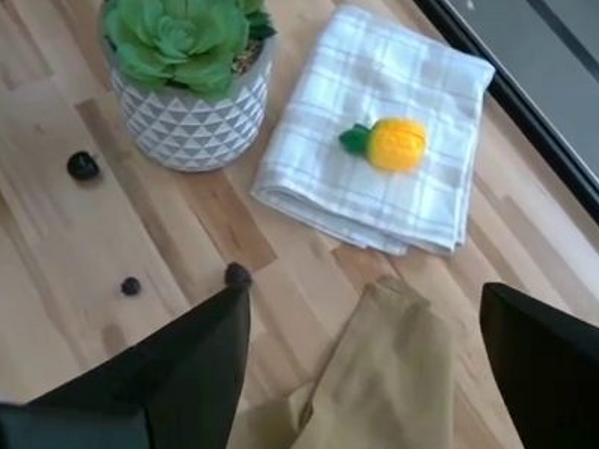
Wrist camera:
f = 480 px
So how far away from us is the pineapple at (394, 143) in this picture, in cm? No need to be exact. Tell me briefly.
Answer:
From the viewpoint of this photo, the pineapple at (394, 143) is 43 centimeters away.
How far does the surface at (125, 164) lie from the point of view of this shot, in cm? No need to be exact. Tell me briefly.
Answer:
The estimated depth of the surface at (125, 164) from the camera is 46 centimeters.
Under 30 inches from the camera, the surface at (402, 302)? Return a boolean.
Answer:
true
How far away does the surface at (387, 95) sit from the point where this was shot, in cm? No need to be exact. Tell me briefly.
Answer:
The camera sees the surface at (387, 95) at a depth of 50 centimeters.
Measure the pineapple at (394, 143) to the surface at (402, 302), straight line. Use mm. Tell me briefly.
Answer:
The Euclidean distance from the pineapple at (394, 143) to the surface at (402, 302) measures 146 millimeters.
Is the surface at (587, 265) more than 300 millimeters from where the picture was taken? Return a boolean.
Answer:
true
